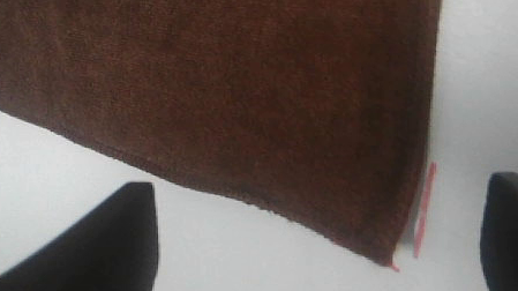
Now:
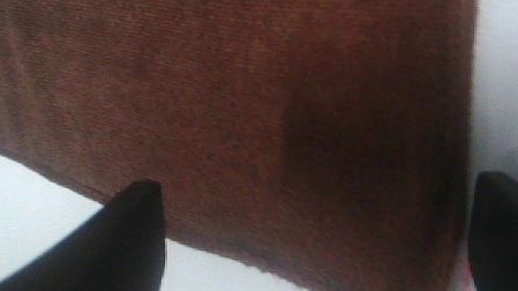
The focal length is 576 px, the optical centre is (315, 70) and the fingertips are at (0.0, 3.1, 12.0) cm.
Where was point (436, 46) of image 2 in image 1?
[410, 22]
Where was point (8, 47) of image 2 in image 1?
[48, 26]
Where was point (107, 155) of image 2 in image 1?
[130, 118]
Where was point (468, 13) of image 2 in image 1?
out of view
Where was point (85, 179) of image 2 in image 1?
[108, 140]
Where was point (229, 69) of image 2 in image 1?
[244, 42]
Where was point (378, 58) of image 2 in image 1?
[365, 32]
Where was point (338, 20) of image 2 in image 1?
[336, 2]
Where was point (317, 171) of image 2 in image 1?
[311, 124]
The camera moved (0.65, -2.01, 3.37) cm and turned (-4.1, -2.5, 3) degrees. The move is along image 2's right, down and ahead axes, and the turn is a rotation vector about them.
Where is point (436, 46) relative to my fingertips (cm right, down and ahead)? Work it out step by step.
In image 1: (410, 22)
Lens distortion: small
Corrected for the turn = (410, 22) rotated by (4.1, 2.5, -3) degrees = (433, -26)
Shift in y = -26 - 46 = -72 px
Pixels from centre = -26 - 70 = -96 px
Depth = (focal length * move down - pixels from centre * move ahead) / shift = (576 * (-2.01) - (-96) * 3.37) / (-72) = (-1157.76 - (-323.52)) / (-72) = -834.24 / (-72) = 11.6 cm
Right of the camera = (x - centre x) * depth / focal length = (436 - 315) * 11.6 / 576 = 2.4 cm
Down from the camera = (y - centre y) * depth / focal length = (46 - 70) * 11.6 / 576 = -0.5 cm
From the fingertips = (right, down, depth) - fingertips = (2.4, -0.5, 11.6) - (0.0, 3.1, 12.0) = (2.4, -3.6, -0.4) cm
Is that point where the fingertips would close? no
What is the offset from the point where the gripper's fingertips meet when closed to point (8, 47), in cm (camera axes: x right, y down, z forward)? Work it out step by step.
In image 1: (48, 26)
Lens distortion: small
Corrected for the turn = (48, 26) rotated by (4.1, 2.5, -3) degrees = (73, -1)
Shift in x = 73 - 8 = 65 px
Pixels from centre = 73 - 315 = -242 px
Depth = (focal length * move right - pixels from centre * move ahead) / shift = (576 * 0.65 - (-242) * 3.37) / 65 = (374.4 - (-815.54)) / 65 = 1189.94 / 65 = 18.3 cm
Right of the camera: about -9.6 cm
Down from the camera: about -0.7 cm
From the fingertips = (right, down, depth) - fingertips = (-9.6, -0.7, 18.3) - (0.0, 3.1, 12.0) = (-9.6, -3.8, 6.3) cm
Is that point where the fingertips would close? no
